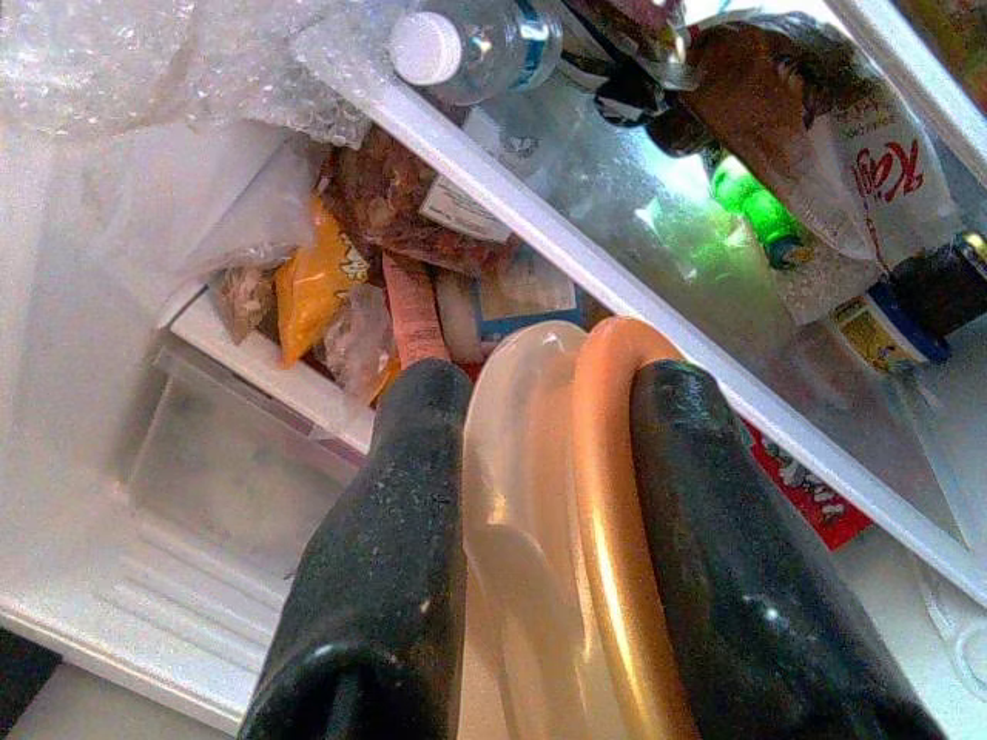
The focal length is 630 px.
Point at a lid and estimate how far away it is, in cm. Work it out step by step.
Position in the image: (426, 47)
Edges: (389, 49), (461, 49)
Size in the image = 461 − 389 = 72 px
Actual size ≈ 3.2 cm
Distance from the camera = focal length × actual size / size in the image = 630 × 3.2 / 72 = 28.0 cm
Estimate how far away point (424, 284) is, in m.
0.46
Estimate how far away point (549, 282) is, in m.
0.45
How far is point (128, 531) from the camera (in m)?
0.56
